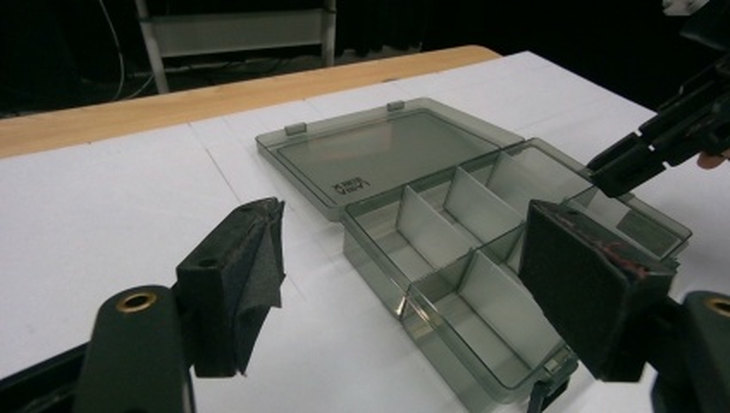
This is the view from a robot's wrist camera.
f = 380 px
Tell me how far into the scene the point at (331, 195) sits, measured from the camera.
=> Estimated at 27.0cm.
Give the depth of the point at (625, 205) relative to the camera.
=> The depth is 27.2cm.
what depth is the point at (147, 67) at
=> Somewhere near 145.7cm.
Is the point at (150, 382) more distant from the camera than 2.4cm? Return a boolean.
=> true
